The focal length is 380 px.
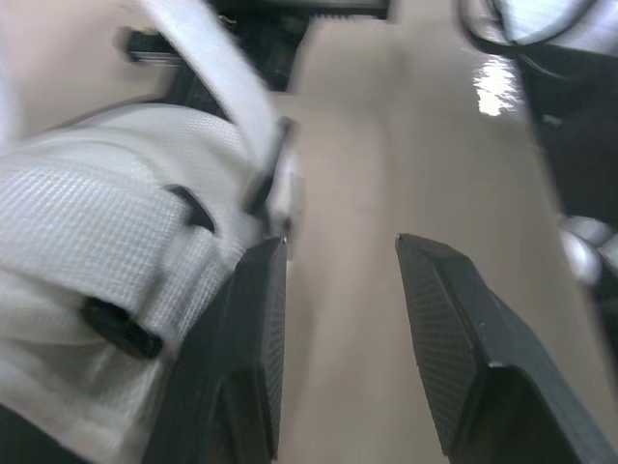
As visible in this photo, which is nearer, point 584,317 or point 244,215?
point 244,215

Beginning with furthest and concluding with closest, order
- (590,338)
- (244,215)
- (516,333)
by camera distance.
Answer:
(590,338), (244,215), (516,333)

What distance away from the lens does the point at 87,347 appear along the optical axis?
2.68 inches

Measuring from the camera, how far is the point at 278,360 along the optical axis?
0.069 m

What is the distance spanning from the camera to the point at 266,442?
6.3cm

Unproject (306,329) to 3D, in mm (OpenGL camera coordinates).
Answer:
(-2, -35, -132)

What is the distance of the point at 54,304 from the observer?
62 mm

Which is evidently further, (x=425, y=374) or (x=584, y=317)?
(x=584, y=317)

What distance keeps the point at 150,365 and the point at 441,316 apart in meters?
0.054

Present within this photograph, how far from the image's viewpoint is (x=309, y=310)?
13.7 centimetres

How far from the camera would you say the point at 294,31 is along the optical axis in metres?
0.148

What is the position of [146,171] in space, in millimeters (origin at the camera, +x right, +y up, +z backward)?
(-35, 12, -81)

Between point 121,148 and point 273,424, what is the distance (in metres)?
0.065

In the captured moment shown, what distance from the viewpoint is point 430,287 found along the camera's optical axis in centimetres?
7.5

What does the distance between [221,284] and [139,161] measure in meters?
0.032

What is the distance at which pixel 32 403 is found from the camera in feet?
0.210

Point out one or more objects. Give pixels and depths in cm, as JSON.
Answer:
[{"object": "white strap", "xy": [97, 222], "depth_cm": 6.6}]
